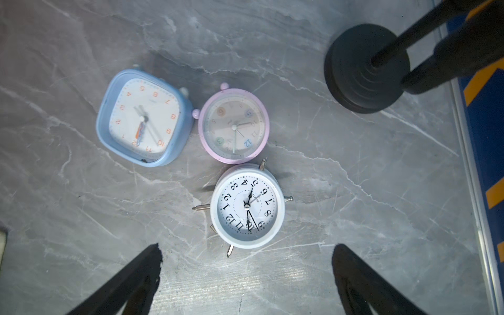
For the fingers to line up with the pink clock at [233, 119], the hand should shift 1.8 centimeters left.
For the blue square clock at [144, 120] versus the white alarm clock at [247, 204], the item nearer the tool tip is the white alarm clock.
Along the gripper's pointing direction, the pink clock at [233, 119] lies ahead of the fingertips by 15.0 centimeters.
